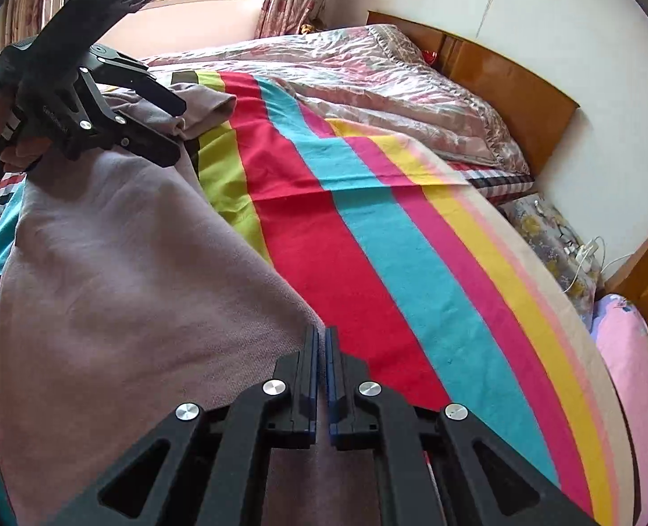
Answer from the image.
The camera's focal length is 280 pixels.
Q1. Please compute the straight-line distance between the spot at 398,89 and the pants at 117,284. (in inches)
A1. Approx. 50.2 inches.

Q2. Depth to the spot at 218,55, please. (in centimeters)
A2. Approx. 101.6 centimeters.

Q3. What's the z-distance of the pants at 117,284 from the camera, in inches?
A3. Approx. 4.8 inches.

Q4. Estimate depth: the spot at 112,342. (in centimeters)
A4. Approx. 10.3 centimeters.

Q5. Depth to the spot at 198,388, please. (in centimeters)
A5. Approx. 10.6 centimeters.

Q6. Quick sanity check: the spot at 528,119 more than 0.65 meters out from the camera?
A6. Yes.

